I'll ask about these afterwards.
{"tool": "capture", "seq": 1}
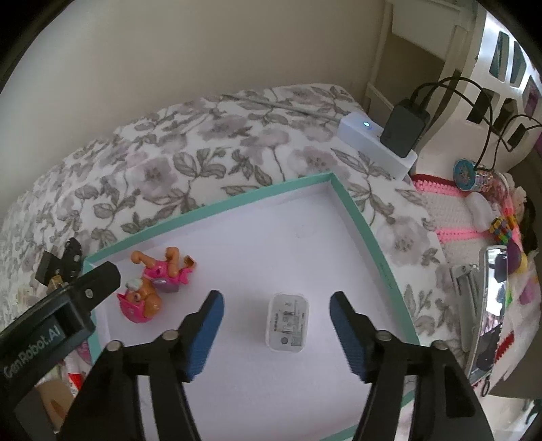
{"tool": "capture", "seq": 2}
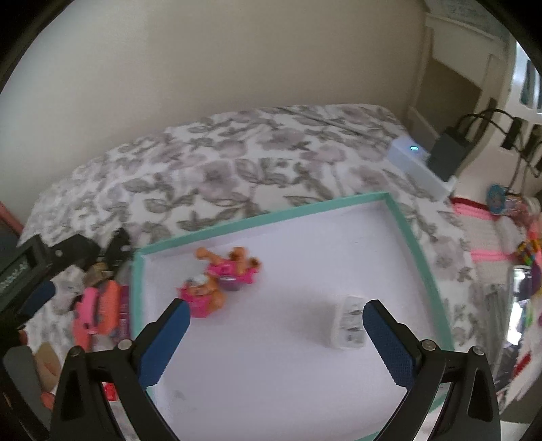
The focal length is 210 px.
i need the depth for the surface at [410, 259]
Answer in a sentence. Measured from the camera, the surface at [410, 259] is 7.3 inches away.
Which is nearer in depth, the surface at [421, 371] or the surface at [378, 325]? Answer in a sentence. Comparing how far the surface at [421, 371] and the surface at [378, 325] are from the camera, the nearer is the surface at [421, 371].
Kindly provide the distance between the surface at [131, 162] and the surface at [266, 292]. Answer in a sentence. The 3D distance between the surface at [131, 162] and the surface at [266, 292] comes to 14.9 inches.
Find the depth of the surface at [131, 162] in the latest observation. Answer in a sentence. The surface at [131, 162] in the latest observation lies at roughly 13.1 inches from the camera.
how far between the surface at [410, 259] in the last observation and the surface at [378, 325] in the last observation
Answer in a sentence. The surface at [378, 325] in the last observation lies at a distance from the surface at [410, 259] in the last observation of about 5.4 inches.
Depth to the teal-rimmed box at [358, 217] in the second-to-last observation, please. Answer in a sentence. From the lens, the teal-rimmed box at [358, 217] in the second-to-last observation is about 7.1 inches away.
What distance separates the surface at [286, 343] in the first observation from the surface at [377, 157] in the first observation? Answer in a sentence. The estimated distance from the surface at [377, 157] in the first observation to the surface at [286, 343] in the first observation is 9.6 inches.
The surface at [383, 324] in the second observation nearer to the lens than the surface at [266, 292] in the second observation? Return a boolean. True
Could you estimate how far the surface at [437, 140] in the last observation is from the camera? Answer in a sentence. Relative to the camera, the surface at [437, 140] in the last observation sits at a depth of 7.0 inches.
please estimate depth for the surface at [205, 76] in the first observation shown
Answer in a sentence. The estimated depth of the surface at [205, 76] in the first observation shown from the camera is 12.1 inches.
